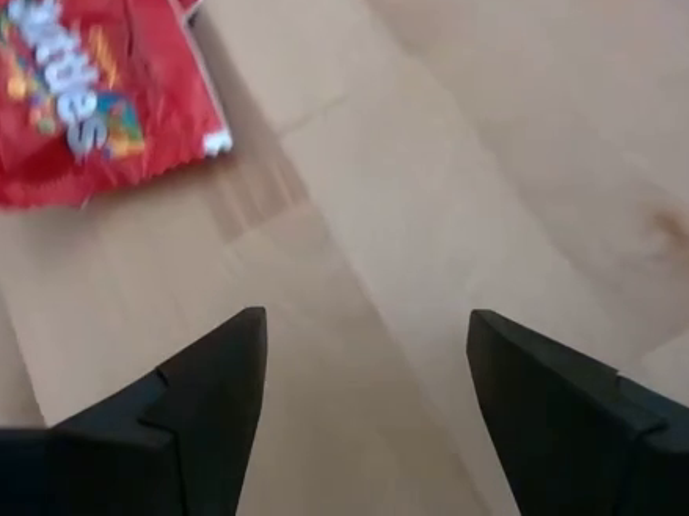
Estimate the sideways and vertical offset of the red candy pack near x=77, y=107 from the gripper's line of sight. Answer in m. Answer: 0.078 m left / 0.041 m up
How far is the red candy pack near x=77, y=107 from me, looking through this camera? Answer in m. Answer: approximately 0.137 m
